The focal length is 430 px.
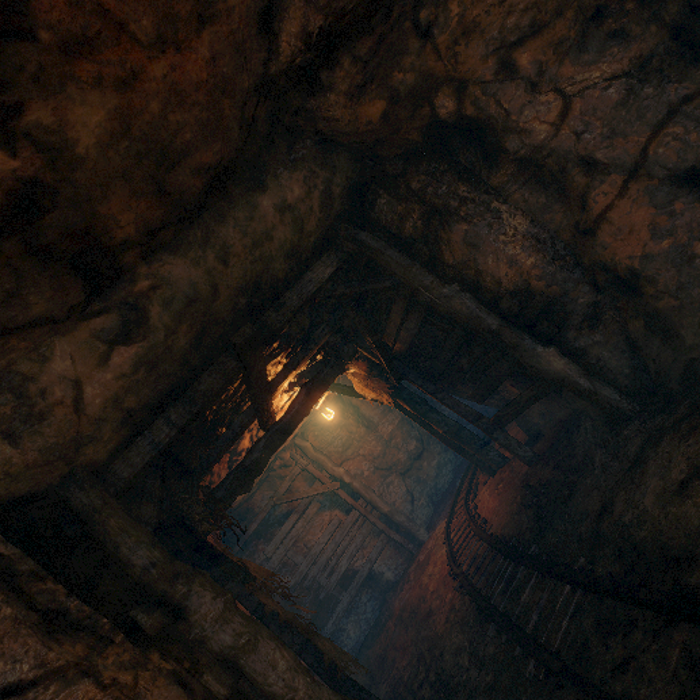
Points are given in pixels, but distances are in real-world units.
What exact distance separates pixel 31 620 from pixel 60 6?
3.99 m

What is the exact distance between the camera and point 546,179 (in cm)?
504

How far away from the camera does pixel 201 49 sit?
3109 mm

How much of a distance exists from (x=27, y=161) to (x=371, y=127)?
3.27m

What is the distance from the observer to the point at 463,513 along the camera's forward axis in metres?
9.49

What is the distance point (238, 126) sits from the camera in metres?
3.92

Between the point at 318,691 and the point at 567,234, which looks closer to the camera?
the point at 318,691

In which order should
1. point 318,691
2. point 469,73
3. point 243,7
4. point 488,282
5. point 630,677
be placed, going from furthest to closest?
point 488,282
point 469,73
point 318,691
point 243,7
point 630,677

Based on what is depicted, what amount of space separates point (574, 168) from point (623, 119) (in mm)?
613

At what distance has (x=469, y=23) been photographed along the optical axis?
4150 mm

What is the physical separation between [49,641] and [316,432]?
1026 cm

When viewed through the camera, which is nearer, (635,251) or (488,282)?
(635,251)

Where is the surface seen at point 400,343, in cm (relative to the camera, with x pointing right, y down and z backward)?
(87, -13, -739)

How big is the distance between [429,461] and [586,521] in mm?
9336

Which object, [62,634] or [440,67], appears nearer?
[62,634]

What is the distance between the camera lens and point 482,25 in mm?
4178

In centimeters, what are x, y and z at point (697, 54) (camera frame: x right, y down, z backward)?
(336, -285, -389)

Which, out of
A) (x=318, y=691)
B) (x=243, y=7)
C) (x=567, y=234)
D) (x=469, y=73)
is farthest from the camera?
(x=567, y=234)

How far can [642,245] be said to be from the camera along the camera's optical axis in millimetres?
4287

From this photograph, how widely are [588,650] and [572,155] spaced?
181 inches

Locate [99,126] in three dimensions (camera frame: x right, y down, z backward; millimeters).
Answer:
(-1633, -1469, -2836)

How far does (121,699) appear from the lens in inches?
122

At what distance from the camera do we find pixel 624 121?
423 cm
